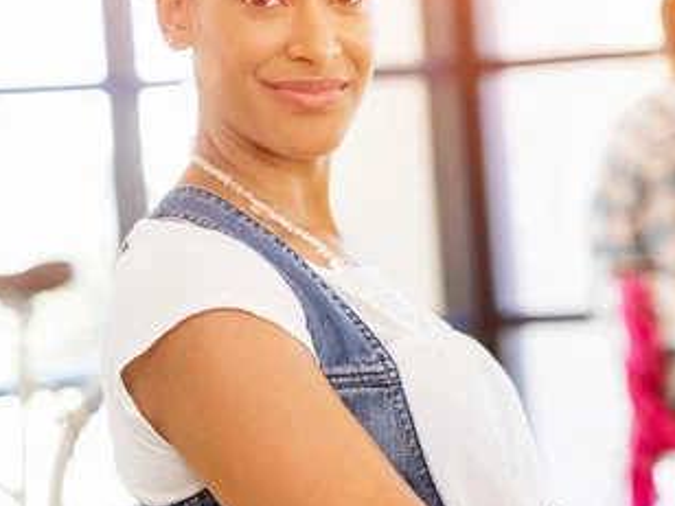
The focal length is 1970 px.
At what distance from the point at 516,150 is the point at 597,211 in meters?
1.31

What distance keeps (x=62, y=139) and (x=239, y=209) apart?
295 cm

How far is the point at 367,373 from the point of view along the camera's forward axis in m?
1.39

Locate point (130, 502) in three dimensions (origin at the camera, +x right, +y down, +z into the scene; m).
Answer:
(-0.46, 0.56, 4.44)

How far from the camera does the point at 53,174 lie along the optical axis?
172 inches

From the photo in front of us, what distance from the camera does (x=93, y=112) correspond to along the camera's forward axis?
4.39 m

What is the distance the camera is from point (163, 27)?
5.05 feet

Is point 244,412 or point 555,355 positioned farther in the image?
point 555,355

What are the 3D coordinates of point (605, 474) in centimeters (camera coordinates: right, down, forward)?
(71, 59, 521)

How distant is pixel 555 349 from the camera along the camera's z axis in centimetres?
525

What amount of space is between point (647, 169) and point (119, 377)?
267cm

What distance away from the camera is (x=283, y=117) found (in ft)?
4.89

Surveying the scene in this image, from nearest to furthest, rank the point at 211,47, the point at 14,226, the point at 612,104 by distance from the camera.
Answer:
the point at 211,47, the point at 14,226, the point at 612,104

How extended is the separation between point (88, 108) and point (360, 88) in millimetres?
2904

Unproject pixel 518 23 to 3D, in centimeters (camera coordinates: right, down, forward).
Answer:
(48, -61, 520)

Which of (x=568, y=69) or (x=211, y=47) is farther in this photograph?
(x=568, y=69)

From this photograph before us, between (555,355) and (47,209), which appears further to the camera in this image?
(555,355)

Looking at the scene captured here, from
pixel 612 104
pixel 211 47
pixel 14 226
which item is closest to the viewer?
pixel 211 47

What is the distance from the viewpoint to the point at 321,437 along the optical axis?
1.23 metres

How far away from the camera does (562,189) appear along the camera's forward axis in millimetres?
5237

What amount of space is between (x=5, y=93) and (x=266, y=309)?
3108 mm

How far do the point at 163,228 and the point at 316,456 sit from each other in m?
0.25

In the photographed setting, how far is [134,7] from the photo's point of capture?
4.38 metres
